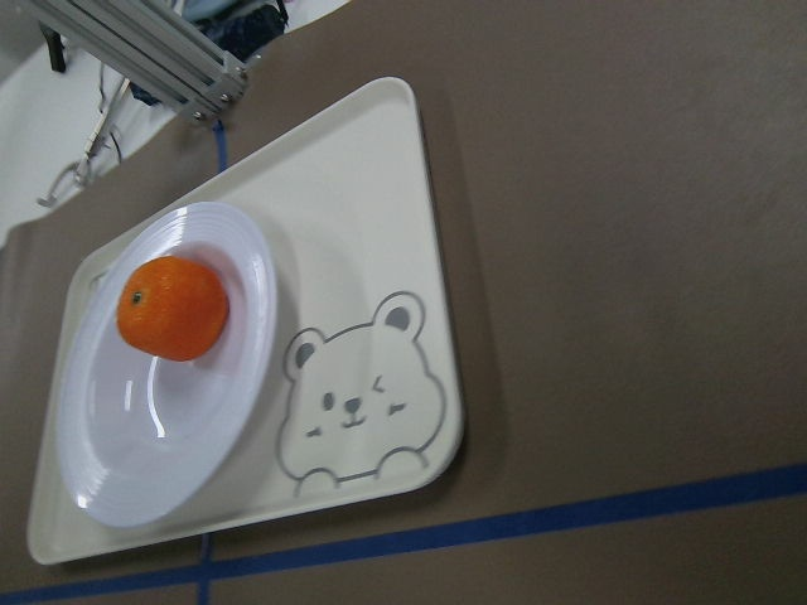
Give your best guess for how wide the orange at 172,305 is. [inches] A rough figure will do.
3 inches
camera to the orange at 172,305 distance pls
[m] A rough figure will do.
0.38 metres
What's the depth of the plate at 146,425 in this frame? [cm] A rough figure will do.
43 centimetres
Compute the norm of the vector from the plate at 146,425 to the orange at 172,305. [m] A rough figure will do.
0.11 metres
